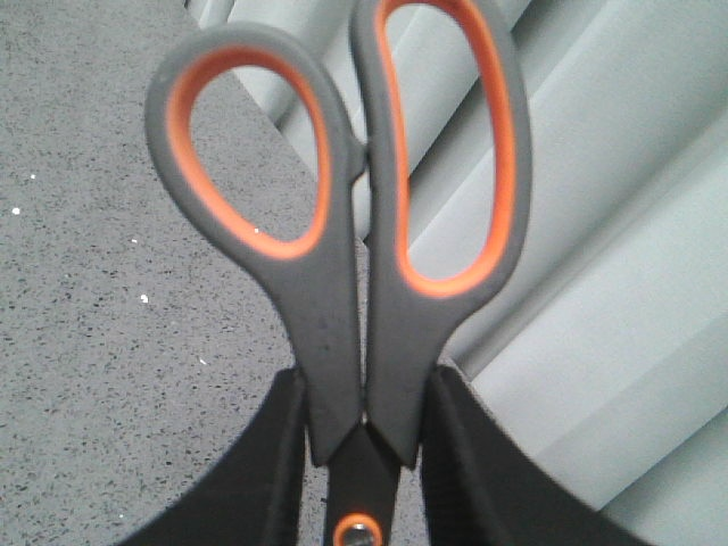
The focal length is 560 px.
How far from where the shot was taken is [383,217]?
11.0 cm

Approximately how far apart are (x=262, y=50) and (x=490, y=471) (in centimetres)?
8.5

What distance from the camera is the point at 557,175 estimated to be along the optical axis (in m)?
0.379

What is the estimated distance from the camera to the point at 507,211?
0.366 ft

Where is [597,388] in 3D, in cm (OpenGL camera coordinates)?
(15.2, -8.4, -37.1)

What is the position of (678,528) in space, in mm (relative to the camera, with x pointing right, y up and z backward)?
(218, -188, -395)

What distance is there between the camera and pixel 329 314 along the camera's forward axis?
110 millimetres

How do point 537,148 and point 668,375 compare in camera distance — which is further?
point 537,148

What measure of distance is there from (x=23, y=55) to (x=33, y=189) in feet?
0.465

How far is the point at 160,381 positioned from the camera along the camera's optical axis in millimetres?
304

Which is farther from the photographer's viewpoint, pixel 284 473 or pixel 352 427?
pixel 352 427

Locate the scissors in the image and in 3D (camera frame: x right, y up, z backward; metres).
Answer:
(340, 240), at (-0.005, 0.004, -0.109)

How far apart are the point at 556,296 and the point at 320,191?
333mm

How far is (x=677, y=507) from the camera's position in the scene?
0.394 meters

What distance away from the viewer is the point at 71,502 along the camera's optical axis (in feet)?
0.801

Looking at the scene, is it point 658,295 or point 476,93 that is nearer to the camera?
point 658,295

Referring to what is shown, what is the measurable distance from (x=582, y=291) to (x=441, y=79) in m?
0.184

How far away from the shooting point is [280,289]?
109 millimetres
